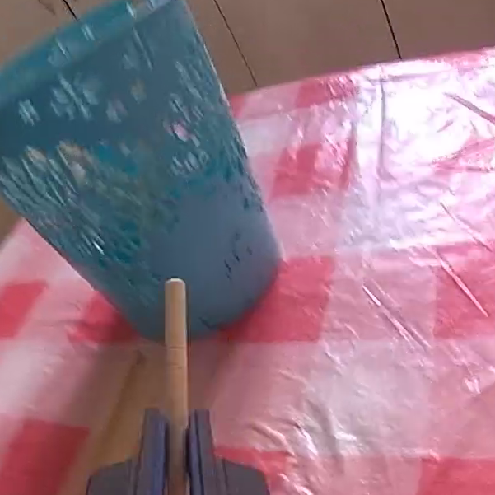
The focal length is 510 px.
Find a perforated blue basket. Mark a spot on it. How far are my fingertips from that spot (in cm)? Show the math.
Where the fingertips would meet: at (182, 441), depth ≈ 12.9 cm
Perforated blue basket: at (121, 179), depth ≈ 19.7 cm
Forward = object depth - fingertip depth = 19.7 - 12.9 = 6.8 cm
Right of the fingertips ≈ -2.4 cm
Down from the fingertips ≈ -8.5 cm
Total distance = sqrt(forward^2 + right^2 + down^2) = sqrt(6.8^2 + (-2.4)^2 + (-8.5)^2) = 11.1 cm
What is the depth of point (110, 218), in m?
0.209
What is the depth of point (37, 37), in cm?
125.2
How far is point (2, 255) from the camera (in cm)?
44.3
